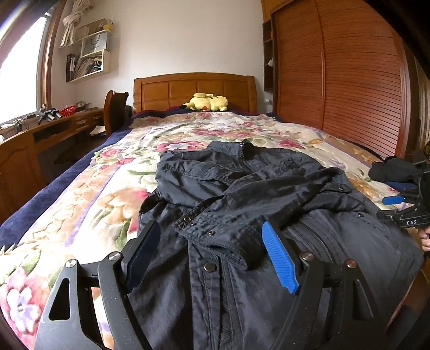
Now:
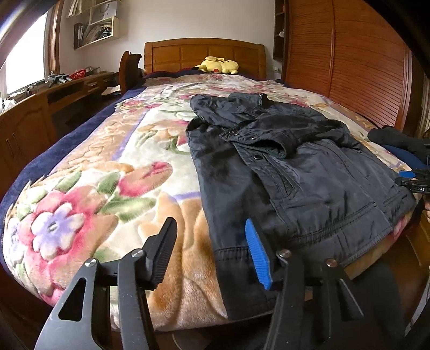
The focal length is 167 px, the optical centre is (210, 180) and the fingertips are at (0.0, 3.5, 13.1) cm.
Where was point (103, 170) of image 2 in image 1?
[56, 259]
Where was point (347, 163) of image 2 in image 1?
[336, 251]
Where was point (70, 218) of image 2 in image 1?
[31, 306]
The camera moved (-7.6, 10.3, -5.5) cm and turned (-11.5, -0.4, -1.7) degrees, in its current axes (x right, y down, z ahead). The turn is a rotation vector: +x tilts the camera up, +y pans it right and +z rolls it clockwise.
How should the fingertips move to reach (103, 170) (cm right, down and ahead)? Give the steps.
In image 1: (56, 259)
Lens distortion: too large to triangulate
Depth: about 23.2 cm
Right of the camera: about -17.5 cm
Down from the camera: about -1.7 cm
From the fingertips = (right, down, depth) - fingertips = (-17.5, -1.7, 23.2) - (0.0, 3.5, 13.1) = (-17.5, -5.2, 10.1) cm
Would the fingertips close on that exact spot? no
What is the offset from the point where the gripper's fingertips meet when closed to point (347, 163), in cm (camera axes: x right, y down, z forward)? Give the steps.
In image 1: (336, 251)
Lens distortion: too large to triangulate
Depth: about 21.3 cm
Right of the camera: about 23.3 cm
Down from the camera: about -2.9 cm
From the fingertips = (right, down, depth) - fingertips = (23.3, -2.9, 21.3) - (0.0, 3.5, 13.1) = (23.3, -6.4, 8.2) cm
Would the fingertips close on that exact spot? no
